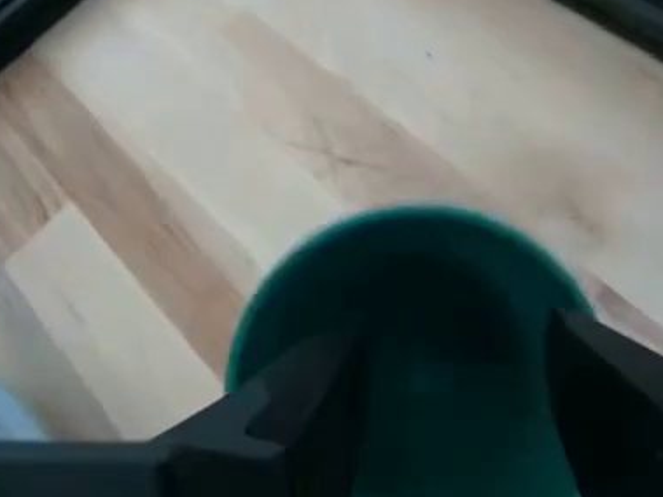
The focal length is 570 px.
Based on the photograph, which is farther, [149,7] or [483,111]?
[149,7]

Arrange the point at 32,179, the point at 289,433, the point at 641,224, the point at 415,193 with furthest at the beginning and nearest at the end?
the point at 32,179 > the point at 415,193 > the point at 641,224 > the point at 289,433

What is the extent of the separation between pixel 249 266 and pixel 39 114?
0.534 ft

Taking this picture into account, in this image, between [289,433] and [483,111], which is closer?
[289,433]

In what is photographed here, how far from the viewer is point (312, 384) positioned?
2.94 inches

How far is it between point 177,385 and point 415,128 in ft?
0.492

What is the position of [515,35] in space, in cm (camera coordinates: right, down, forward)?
(8.5, -9.8, 25.1)

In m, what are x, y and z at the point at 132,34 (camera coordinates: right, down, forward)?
(-0.109, -0.119, 0.327)

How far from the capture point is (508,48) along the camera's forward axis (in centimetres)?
25.1

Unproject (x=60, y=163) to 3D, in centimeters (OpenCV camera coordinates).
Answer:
(-13.8, -4.4, 30.9)

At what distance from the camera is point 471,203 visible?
232mm

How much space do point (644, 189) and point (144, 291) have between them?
0.219m

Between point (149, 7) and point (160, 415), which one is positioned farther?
point (149, 7)

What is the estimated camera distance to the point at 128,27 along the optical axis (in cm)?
33.0

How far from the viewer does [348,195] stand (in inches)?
9.91

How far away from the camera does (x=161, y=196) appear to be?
282 millimetres

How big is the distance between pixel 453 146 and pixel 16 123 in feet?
0.791

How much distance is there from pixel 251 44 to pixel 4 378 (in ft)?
0.642

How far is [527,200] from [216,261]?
13.8 centimetres

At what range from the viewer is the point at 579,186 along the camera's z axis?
22.0 centimetres

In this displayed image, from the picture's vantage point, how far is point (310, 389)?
0.240ft

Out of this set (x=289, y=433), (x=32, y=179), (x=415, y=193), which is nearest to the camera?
(x=289, y=433)

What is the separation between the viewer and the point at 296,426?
6.5 cm
